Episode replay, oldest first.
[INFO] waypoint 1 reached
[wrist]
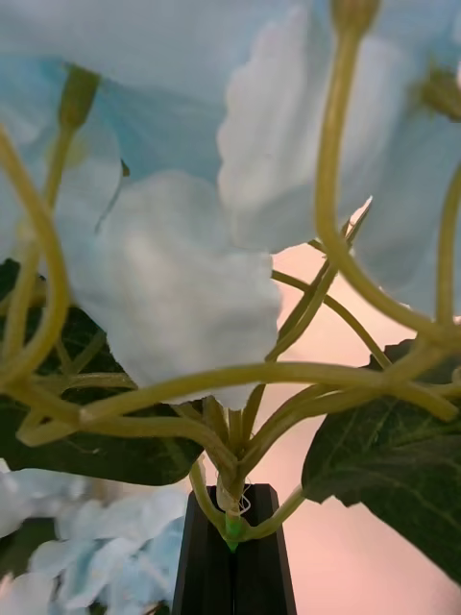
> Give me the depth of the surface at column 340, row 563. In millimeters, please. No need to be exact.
238 millimetres
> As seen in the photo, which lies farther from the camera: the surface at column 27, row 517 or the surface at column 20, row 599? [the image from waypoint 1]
The surface at column 27, row 517
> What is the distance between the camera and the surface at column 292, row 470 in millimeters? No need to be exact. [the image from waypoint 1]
250 millimetres
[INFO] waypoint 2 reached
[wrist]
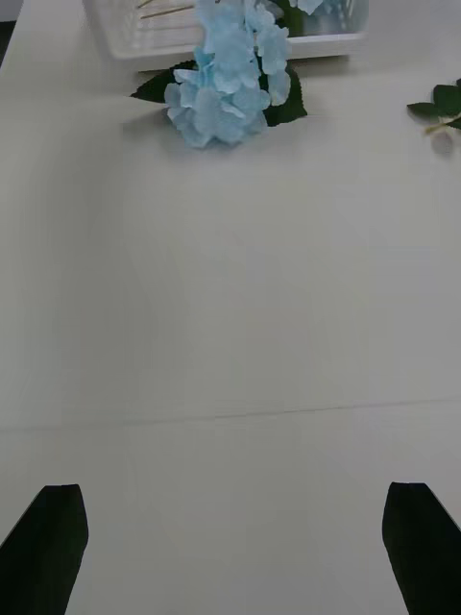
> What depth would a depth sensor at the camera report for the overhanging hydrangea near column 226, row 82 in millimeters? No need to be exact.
401 millimetres
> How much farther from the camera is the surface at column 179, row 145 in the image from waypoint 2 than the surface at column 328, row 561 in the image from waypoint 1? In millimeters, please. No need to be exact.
225 millimetres
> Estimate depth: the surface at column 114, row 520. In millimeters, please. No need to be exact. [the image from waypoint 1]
256 millimetres
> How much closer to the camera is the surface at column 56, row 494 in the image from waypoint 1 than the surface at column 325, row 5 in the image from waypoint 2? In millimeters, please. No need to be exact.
256 millimetres
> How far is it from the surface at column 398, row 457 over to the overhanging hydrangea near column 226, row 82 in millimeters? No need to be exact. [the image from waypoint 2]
398 millimetres
